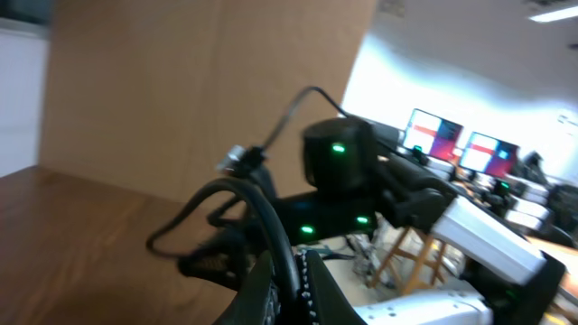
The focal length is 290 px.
relative depth the brown wall @ [208, 81] wrt the metal plug @ [237, 158] (meters): 0.517
sensor-to-spot at pixel [401, 21] distance (meters): 3.676
direct distance the metal plug @ [237, 158]–the brown wall @ [208, 81] (meters): 0.591
